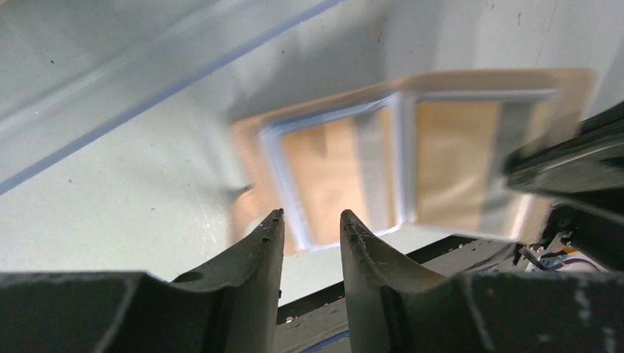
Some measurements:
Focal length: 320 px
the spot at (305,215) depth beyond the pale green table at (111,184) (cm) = 4.1
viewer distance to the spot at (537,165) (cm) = 14.3
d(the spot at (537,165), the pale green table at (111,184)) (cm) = 19.4
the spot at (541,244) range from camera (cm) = 37.6
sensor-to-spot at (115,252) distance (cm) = 16.2
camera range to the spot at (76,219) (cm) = 14.5
